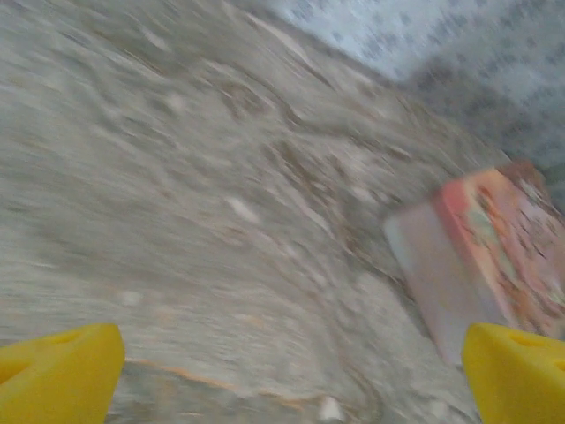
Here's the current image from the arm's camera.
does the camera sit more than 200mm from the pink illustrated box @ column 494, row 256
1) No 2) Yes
2) Yes

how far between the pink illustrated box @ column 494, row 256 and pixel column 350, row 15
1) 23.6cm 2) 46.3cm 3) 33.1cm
3) 33.1cm

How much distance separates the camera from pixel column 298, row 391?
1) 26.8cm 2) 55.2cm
1) 26.8cm

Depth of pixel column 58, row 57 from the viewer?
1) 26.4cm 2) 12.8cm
1) 26.4cm

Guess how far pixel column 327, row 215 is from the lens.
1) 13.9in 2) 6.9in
1) 13.9in

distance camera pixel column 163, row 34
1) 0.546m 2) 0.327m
2) 0.327m

